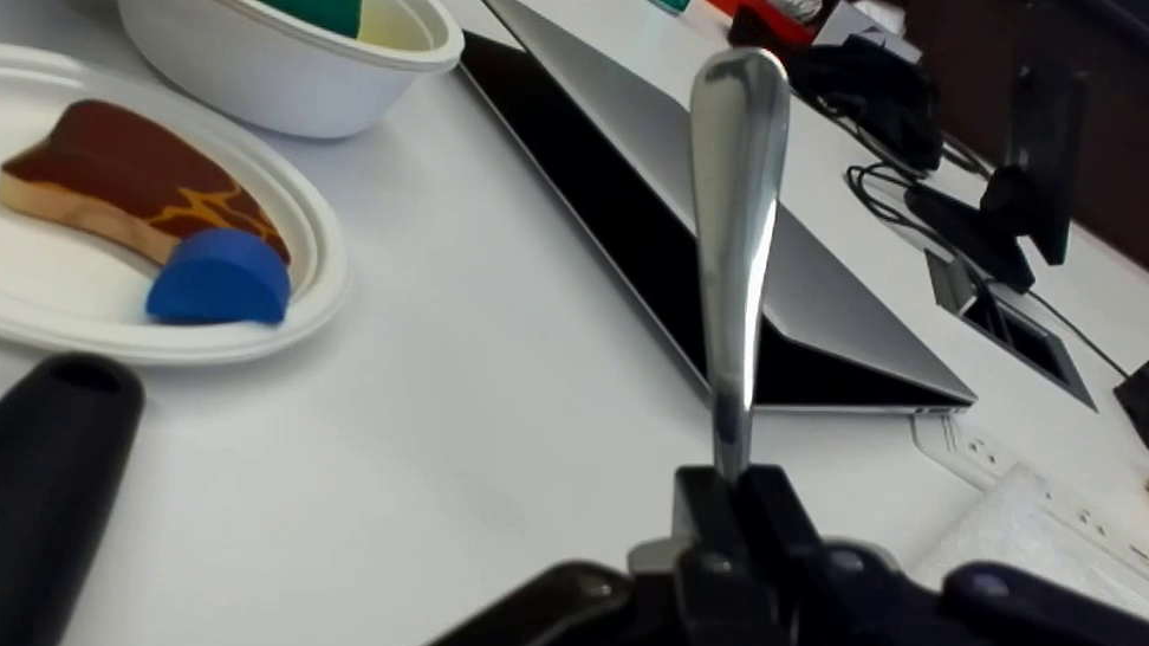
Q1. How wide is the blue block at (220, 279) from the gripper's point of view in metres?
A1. About 0.035 meters.

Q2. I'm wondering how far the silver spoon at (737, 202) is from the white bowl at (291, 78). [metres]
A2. About 0.234 meters.

